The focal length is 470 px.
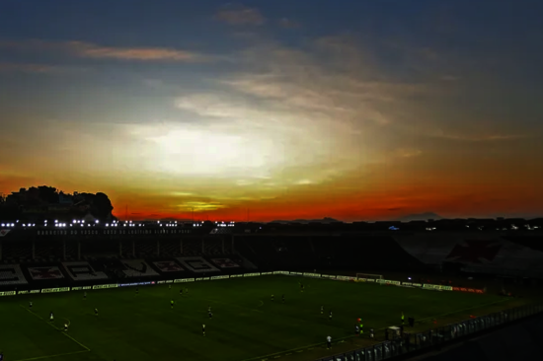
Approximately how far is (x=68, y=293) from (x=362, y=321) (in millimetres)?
43423

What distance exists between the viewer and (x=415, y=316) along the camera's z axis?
1978 inches

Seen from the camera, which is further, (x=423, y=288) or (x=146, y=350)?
(x=423, y=288)

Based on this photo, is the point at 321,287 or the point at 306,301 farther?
the point at 321,287

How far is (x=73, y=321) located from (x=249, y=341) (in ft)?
64.9

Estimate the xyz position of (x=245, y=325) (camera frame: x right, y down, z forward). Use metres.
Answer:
(-2.47, 14.03, 44.48)

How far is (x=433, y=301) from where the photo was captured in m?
60.0

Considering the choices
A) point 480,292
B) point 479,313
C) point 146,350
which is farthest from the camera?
point 480,292

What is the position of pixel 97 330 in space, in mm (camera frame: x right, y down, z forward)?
(-16063, 13924, 41011)

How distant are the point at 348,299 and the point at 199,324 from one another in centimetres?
2317

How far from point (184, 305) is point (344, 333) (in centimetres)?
2219

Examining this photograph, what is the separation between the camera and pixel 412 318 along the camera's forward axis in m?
45.5

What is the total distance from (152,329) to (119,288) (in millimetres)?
32981

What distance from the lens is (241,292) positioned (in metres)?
67.4

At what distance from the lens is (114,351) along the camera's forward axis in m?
34.1

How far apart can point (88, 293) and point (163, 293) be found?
11.3 meters

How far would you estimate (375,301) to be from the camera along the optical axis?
2347 inches

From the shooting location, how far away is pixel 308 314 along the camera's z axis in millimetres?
50620

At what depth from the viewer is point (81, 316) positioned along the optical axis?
48033 millimetres

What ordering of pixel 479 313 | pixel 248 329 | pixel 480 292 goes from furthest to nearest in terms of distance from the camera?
pixel 480 292 > pixel 479 313 > pixel 248 329

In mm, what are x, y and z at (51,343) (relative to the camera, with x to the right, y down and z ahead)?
(-18135, 13512, 36097)

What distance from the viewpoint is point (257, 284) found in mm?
77195
